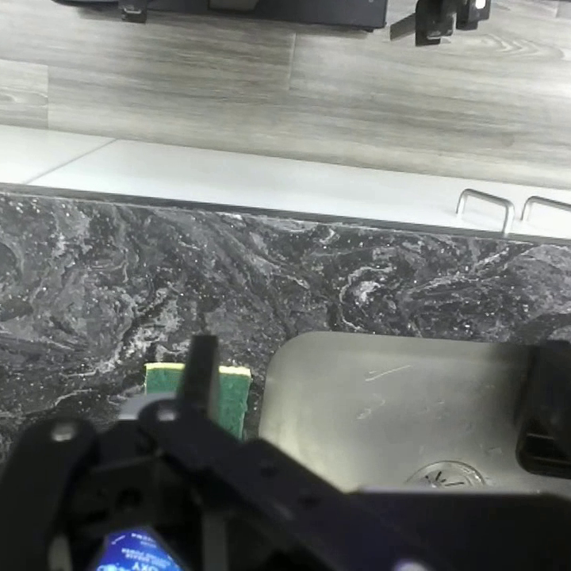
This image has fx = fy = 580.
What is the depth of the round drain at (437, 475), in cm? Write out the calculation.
True size ≈ 8.7 cm
Edge pixels: (413, 475), (480, 475)
Size in the image = 480 − 413 = 67 px
Distance from the camera = focal length × true size ÷ size in the image = 580 × 8.7 ÷ 67 = 75.3 cm
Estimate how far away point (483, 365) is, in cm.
66.6
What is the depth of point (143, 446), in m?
0.111
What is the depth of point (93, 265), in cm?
42.3
